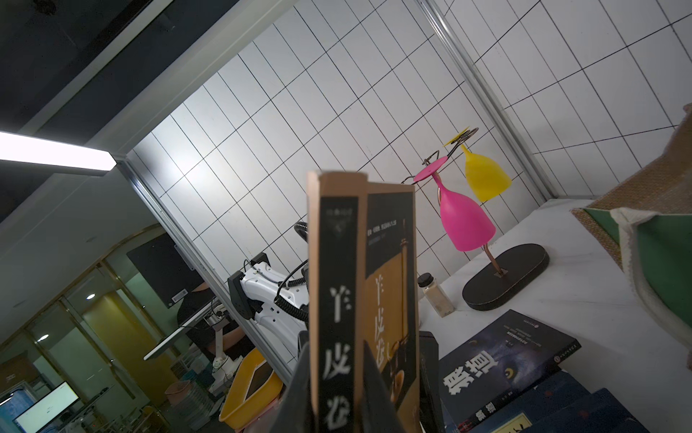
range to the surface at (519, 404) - 0.332 m
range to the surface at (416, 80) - 0.775 m
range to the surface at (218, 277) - 0.806 m
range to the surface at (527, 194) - 0.806 m
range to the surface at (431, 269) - 0.823 m
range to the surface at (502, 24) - 0.595 m
